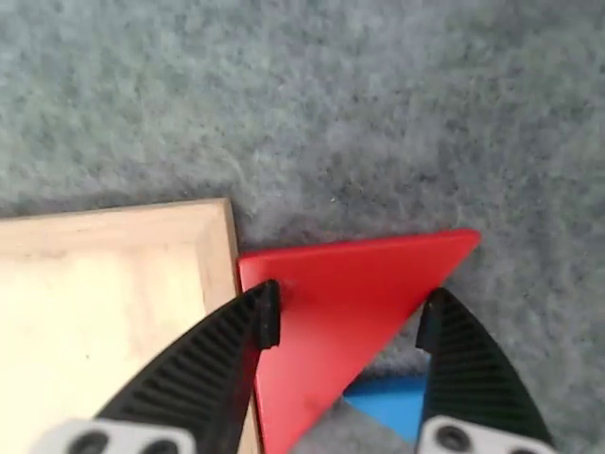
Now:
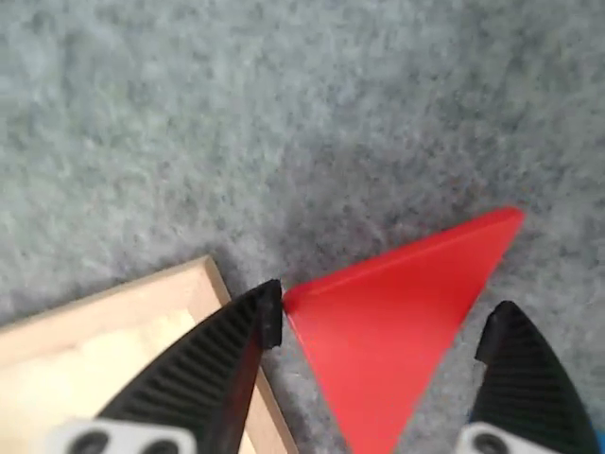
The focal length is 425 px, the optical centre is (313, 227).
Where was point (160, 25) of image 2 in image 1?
out of view
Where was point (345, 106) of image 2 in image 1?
[192, 32]
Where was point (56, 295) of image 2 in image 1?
out of view
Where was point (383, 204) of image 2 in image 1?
[239, 133]
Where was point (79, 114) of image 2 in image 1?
out of view
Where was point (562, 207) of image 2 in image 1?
[415, 131]
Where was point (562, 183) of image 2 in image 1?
[412, 107]
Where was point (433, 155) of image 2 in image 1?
[284, 81]
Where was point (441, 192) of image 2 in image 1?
[296, 119]
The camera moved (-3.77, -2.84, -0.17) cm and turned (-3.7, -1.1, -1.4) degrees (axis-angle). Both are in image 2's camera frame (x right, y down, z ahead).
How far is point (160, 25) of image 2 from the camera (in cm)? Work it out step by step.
Same point in image 1: out of view, so can't triangulate
Depth ≈ 11.1 cm
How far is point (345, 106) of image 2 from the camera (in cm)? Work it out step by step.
Same point in image 1: (192, 32)
Lens distortion: small
Without the rotation = (192, 32) rotated by (3.7, 1.1, 1.4) degrees = (202, -4)
Disparity in x = 202 − 345 = -143 px
Pixels from centre = 202 − 313 = -111 px
Depth = (focal length × move right − pixels from centre × move ahead) / disparity = (425 × (-3.77) − (-111) × (-0.17)) / (-143) = (-1602.25 − 18.87) / (-143) = -1621.12 / (-143) = 11.3 cm
